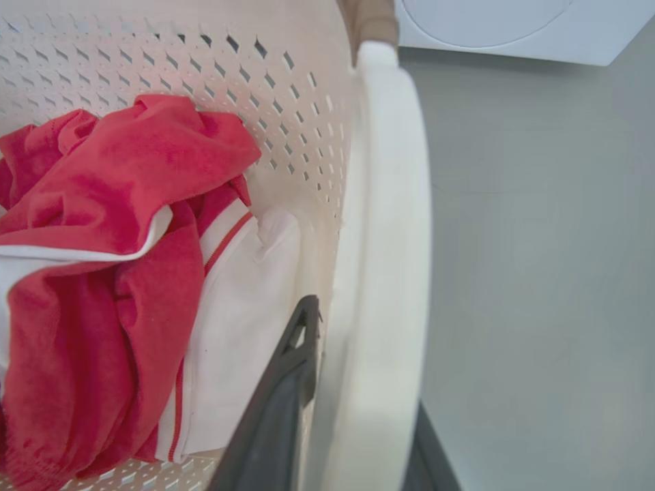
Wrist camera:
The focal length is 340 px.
Looking at this photo, what's the depth of the spot at pixel (x=30, y=99)?
Answer: Around 18.0 centimeters
How distant is the spot at pixel (x=30, y=99) from the spot at pixel (x=29, y=77)?
Answer: Around 1.8 centimeters
The spot at pixel (x=299, y=267): less than 30 centimeters from camera? Yes or no?
Answer: Yes
Can you tell how far the spot at pixel (x=246, y=105) is from the camera?
Answer: Around 14.7 centimeters
Out of the spot at pixel (x=150, y=59) and the spot at pixel (x=29, y=77), which is closer in?
Answer: The spot at pixel (x=150, y=59)
Say whether the spot at pixel (x=20, y=65) is located less than 10 centimeters from the camera that shot this. Yes or no?
Answer: No
Work out how far the spot at pixel (x=282, y=215) is from the camera's viewpoint.
Answer: Around 17.9 centimeters
